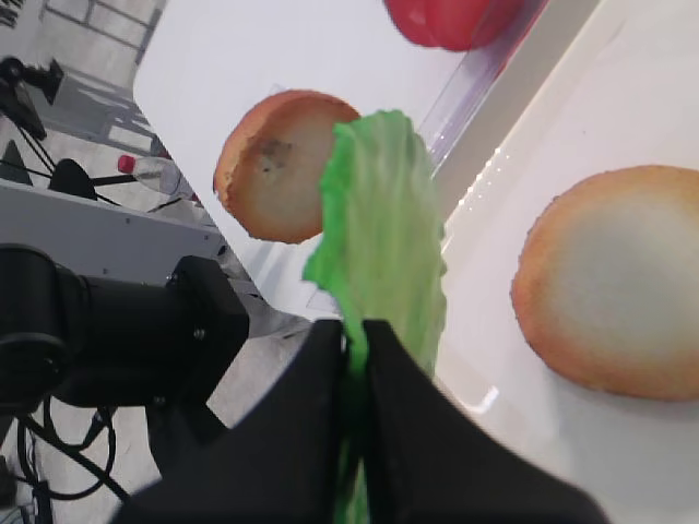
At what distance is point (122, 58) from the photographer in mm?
2623

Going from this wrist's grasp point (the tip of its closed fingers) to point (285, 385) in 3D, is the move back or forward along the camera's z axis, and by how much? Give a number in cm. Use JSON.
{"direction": "back", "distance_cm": 3.4}

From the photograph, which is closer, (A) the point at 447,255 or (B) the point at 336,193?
(B) the point at 336,193

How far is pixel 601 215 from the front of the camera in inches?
9.01

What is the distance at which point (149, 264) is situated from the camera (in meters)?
0.954

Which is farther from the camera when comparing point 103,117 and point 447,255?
point 103,117

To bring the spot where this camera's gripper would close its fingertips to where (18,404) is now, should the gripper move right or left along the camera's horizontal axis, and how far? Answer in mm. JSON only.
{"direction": "left", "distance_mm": 220}

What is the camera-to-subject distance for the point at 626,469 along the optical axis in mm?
221

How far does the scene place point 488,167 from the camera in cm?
29.1

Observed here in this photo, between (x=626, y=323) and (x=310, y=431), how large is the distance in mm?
182

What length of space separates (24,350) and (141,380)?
0.331ft

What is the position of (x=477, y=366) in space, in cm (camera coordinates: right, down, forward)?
(6.4, 6.2, 27.4)

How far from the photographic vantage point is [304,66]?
419 millimetres

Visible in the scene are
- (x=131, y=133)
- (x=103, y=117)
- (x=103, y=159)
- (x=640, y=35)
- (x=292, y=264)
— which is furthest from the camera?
(x=103, y=159)

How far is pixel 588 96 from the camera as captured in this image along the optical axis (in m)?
0.261

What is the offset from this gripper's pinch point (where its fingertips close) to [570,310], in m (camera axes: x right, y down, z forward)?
(0.094, 0.003, 0.108)

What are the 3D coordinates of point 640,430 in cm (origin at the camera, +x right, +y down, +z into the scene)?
(11.8, 7.6, 22.0)

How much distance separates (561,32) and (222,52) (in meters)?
0.340

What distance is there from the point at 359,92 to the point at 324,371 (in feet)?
1.011

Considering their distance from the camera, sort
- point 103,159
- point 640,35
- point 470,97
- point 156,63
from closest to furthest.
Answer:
point 640,35 < point 470,97 < point 156,63 < point 103,159

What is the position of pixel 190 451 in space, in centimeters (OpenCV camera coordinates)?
(-12.5, 16.0, 41.5)

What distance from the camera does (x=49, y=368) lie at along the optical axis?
0.347 metres

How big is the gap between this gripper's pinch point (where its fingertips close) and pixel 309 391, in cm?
3.7

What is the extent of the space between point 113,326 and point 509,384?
0.912 feet

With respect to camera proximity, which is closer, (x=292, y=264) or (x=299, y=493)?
(x=299, y=493)

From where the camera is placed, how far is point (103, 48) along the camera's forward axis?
269.6 centimetres

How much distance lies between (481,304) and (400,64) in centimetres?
16.9
